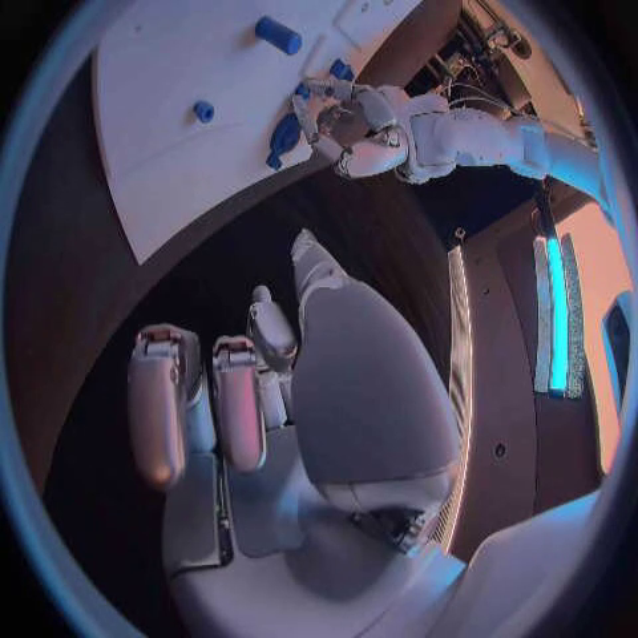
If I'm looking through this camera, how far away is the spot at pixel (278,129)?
19.6 cm
